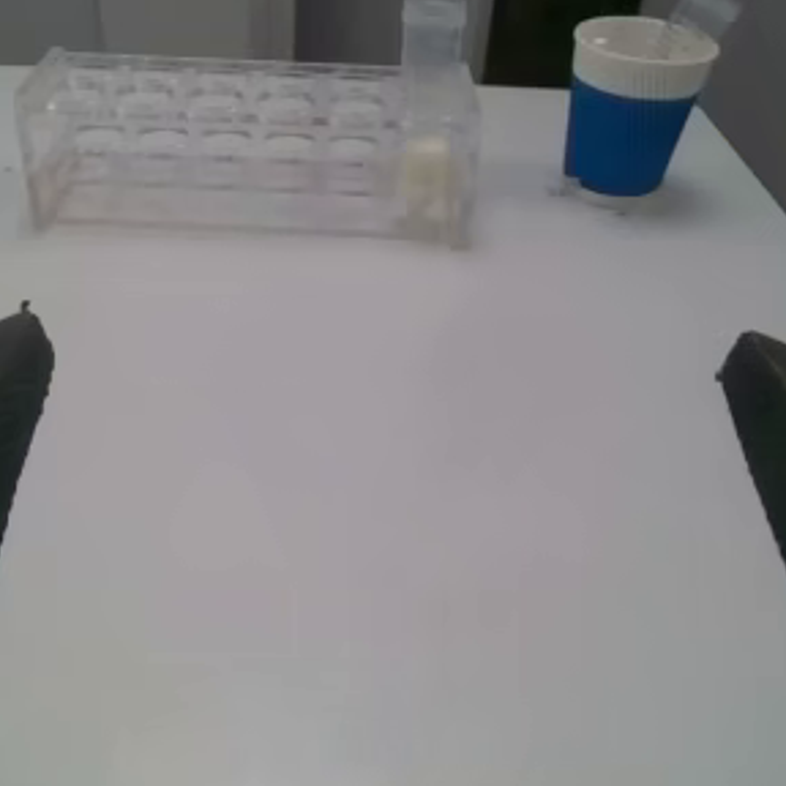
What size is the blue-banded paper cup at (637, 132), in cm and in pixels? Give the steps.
Real size ≈ 10.0 cm
Edges: (633, 194), (647, 20)
Size in the image = √((647 - 633)² + (194 - 20)²) = 175 px
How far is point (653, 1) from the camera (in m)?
1.451
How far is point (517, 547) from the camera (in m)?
0.320
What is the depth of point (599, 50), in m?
0.472
